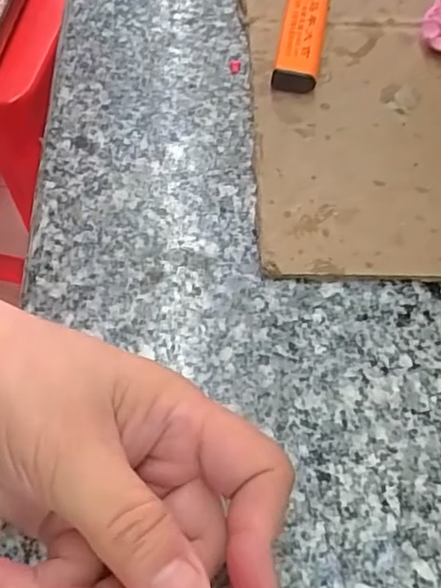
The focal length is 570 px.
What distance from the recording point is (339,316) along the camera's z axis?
0.808ft

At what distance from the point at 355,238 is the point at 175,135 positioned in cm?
10.5

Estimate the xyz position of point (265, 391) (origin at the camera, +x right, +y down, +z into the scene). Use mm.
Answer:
(18, 38, 229)

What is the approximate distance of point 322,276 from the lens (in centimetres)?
25.0

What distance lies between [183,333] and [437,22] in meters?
0.22

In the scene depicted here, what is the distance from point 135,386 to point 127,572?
48mm

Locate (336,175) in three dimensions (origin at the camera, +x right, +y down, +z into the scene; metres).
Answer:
(0.056, -0.057, 0.275)

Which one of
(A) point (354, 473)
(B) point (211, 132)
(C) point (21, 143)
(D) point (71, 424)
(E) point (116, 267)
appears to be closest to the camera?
(D) point (71, 424)

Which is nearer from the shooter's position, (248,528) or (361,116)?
(248,528)

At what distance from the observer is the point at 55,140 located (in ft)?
0.92

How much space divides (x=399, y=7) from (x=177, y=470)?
0.30 meters

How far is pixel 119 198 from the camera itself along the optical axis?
26.7 cm

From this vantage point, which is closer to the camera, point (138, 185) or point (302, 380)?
point (302, 380)

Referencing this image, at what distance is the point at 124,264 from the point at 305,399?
96mm

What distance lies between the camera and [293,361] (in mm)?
236

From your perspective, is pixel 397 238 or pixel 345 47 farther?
pixel 345 47

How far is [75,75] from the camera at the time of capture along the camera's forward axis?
0.998 feet

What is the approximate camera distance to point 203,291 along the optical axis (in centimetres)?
24.7

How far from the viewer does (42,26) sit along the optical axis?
2.415ft

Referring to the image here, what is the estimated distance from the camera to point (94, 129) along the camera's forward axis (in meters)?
0.29

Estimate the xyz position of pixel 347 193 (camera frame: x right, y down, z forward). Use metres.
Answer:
(0.059, -0.048, 0.271)

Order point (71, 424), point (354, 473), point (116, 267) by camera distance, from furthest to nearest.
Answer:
point (116, 267) > point (354, 473) > point (71, 424)

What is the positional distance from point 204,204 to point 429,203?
104mm
